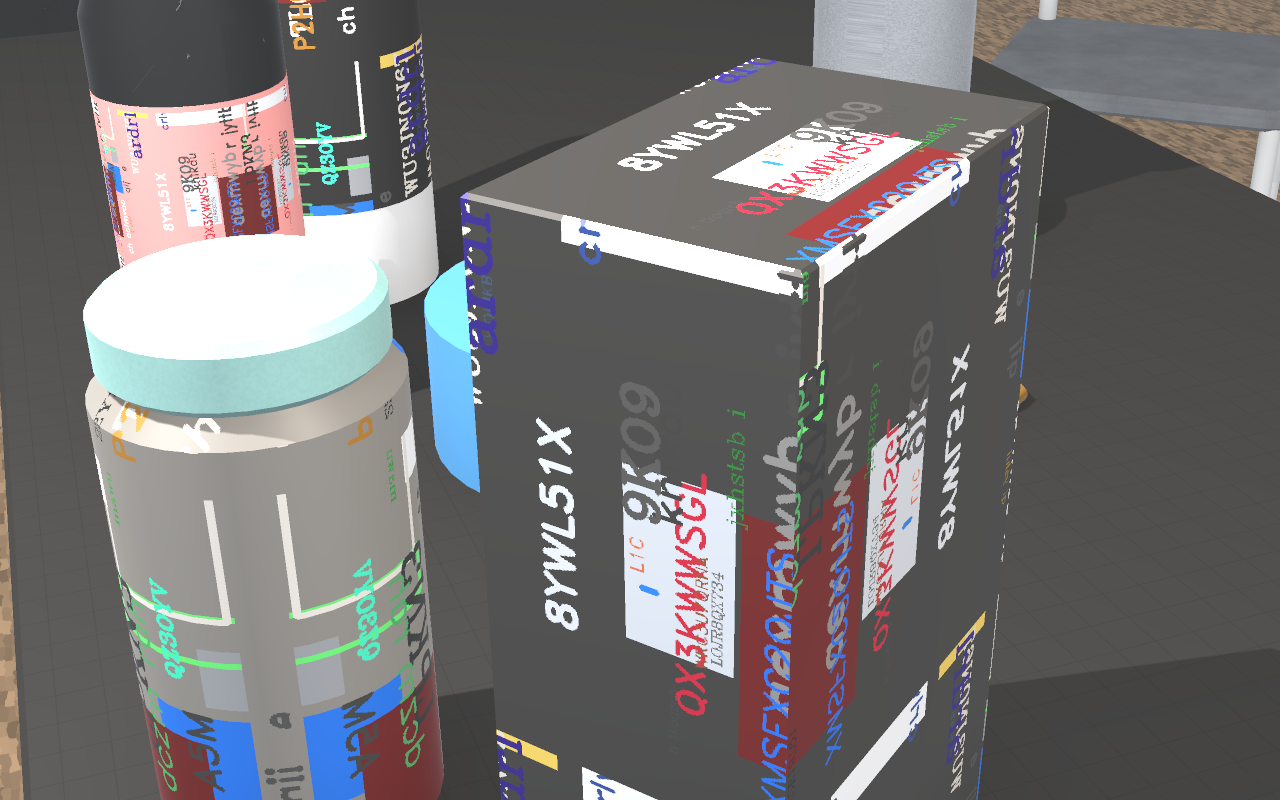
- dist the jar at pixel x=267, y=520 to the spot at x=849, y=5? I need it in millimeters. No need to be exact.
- Around 412 mm.
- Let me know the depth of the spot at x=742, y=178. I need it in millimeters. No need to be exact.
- Depth: 267 mm.
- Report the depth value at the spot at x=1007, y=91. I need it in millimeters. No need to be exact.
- Maybe 879 mm.
